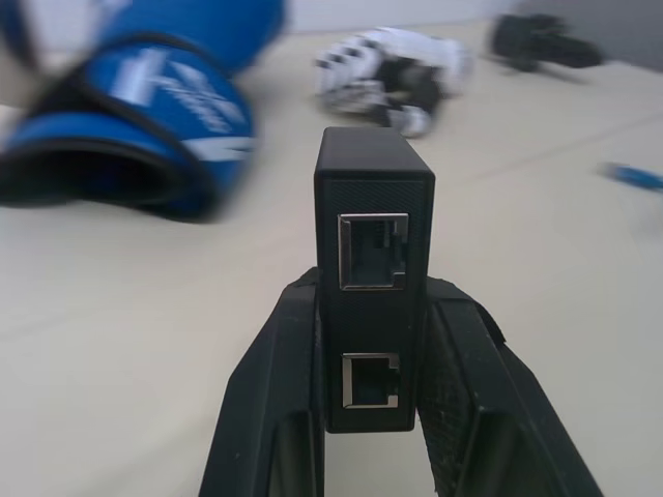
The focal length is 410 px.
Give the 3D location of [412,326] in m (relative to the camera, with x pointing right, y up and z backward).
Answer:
(0.015, -0.014, -0.075)

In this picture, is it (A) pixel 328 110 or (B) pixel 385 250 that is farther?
(A) pixel 328 110

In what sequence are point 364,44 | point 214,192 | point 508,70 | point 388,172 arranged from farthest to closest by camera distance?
point 508,70
point 364,44
point 214,192
point 388,172

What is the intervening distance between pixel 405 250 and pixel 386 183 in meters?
0.01

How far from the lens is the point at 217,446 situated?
55mm

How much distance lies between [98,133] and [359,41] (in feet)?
0.75

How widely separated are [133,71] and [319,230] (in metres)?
0.20

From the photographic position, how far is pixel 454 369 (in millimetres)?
63

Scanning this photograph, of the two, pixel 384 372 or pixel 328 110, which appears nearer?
pixel 384 372

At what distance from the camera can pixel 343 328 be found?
7.7 centimetres

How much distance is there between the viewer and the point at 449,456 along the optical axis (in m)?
0.07

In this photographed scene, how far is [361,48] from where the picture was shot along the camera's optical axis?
340 mm

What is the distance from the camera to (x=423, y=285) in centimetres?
7.4

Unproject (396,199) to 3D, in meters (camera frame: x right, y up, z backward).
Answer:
(0.011, 0.009, -0.071)

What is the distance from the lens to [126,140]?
20.4 centimetres

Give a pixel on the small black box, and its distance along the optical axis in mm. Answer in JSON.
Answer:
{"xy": [373, 260], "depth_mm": 73}

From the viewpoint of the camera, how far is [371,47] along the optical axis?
0.34 metres

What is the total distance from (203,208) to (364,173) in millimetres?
186
